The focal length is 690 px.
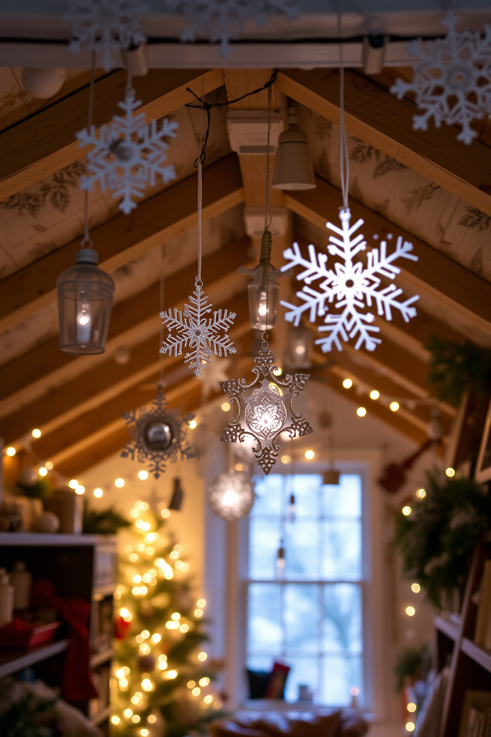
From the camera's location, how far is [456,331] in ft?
11.9

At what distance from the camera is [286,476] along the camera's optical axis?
6219 mm

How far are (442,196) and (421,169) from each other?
0.43 meters

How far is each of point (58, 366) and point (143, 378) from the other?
51.9 inches

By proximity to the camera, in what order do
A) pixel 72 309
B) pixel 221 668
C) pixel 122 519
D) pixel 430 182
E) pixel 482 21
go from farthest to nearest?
pixel 221 668 → pixel 122 519 → pixel 430 182 → pixel 72 309 → pixel 482 21

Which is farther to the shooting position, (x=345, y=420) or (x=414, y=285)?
(x=345, y=420)

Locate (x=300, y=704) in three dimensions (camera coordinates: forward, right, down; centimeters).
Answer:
(568, 45, 274)

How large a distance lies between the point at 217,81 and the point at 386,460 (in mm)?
4405

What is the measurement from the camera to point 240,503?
3465 mm

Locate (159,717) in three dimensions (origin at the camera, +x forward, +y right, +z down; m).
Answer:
(5.06, -0.63, 2.54)

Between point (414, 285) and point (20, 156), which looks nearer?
point (20, 156)

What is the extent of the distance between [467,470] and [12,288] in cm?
245

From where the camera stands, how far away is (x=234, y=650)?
587cm

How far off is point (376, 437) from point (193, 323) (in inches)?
173

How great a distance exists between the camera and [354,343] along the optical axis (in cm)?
448

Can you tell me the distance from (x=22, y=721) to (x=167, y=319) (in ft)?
6.57

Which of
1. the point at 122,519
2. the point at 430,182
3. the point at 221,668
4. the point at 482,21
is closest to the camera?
the point at 482,21

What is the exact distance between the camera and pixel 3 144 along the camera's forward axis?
2.11 m

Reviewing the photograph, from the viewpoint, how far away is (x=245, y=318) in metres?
4.92

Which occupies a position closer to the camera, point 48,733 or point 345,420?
point 48,733

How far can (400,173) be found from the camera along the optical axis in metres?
2.65

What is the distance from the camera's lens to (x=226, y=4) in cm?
120

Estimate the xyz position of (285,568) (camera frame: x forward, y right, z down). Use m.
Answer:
(6.07, 0.35, 1.75)
